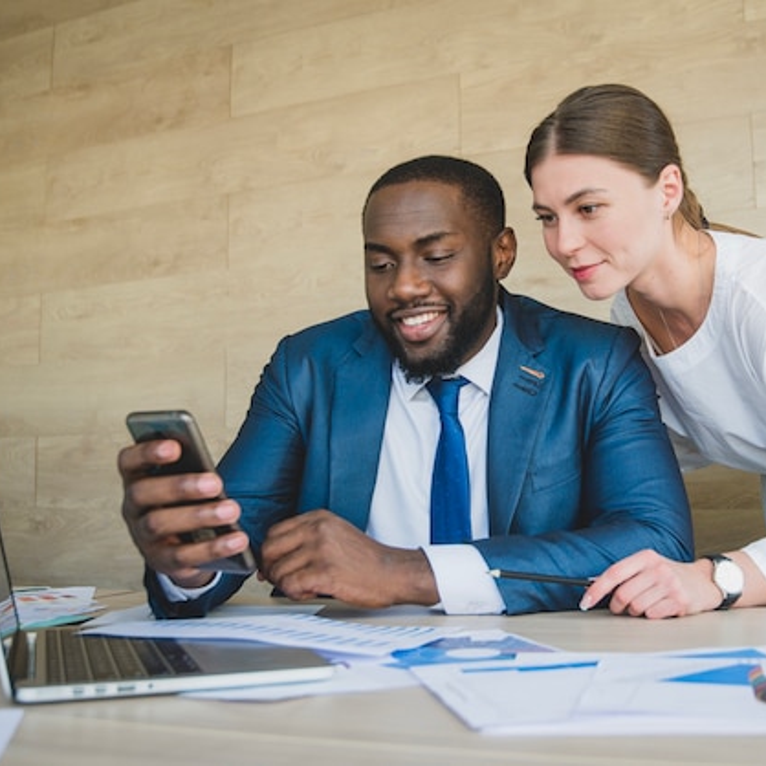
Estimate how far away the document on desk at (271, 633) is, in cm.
96.1
